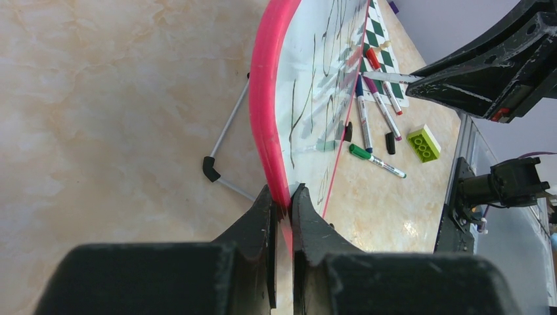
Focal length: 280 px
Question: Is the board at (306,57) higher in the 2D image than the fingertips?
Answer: Yes

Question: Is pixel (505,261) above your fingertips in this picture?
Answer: No

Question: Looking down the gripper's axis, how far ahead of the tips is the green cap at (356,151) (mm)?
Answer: Approx. 205 mm

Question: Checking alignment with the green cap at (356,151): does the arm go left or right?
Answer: Right

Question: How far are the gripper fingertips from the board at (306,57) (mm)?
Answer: Approx. 71 mm

